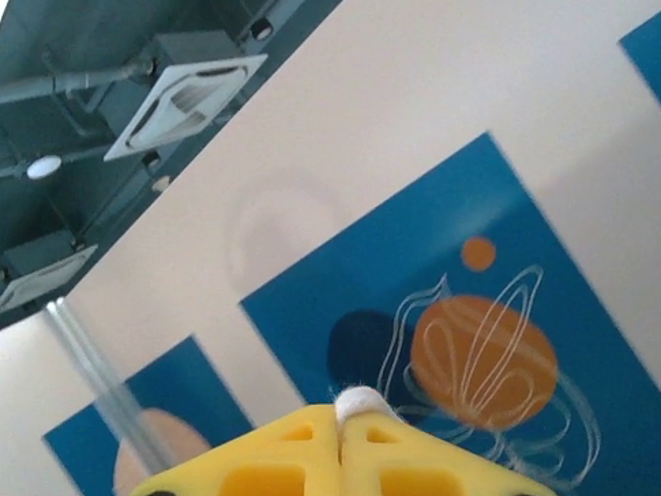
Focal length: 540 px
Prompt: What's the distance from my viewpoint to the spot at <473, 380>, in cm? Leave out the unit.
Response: 58.7

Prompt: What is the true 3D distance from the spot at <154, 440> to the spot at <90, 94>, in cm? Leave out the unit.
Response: 269.6

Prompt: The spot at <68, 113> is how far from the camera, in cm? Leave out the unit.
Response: 312.8

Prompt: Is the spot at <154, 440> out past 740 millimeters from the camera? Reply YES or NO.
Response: YES.

